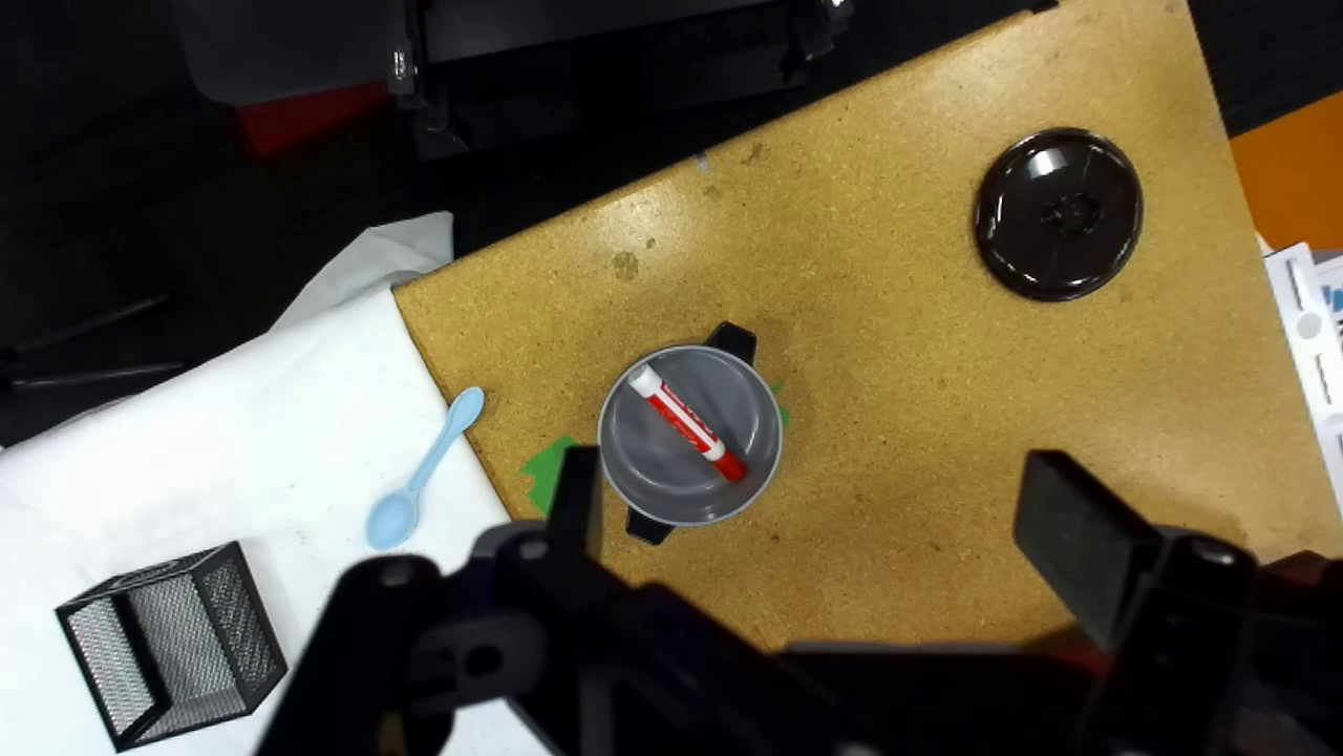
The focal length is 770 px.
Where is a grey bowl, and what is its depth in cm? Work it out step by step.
Location: (640, 463)
Endpoints: (615, 490), (764, 382)
Size in pixels = √((764 - 615)² + (490 - 382)²) = 184 px
Real size ≈ 13.3 cm
Depth = focal length × real size / size in pixels = 770 × 13.3 / 184 = 55.7 cm
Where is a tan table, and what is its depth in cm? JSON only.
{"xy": [892, 347], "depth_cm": 57.0}
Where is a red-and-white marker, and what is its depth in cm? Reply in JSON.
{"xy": [682, 416], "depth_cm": 52.2}
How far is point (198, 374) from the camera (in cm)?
55.6
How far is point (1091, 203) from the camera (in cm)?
53.5
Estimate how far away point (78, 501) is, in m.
0.56
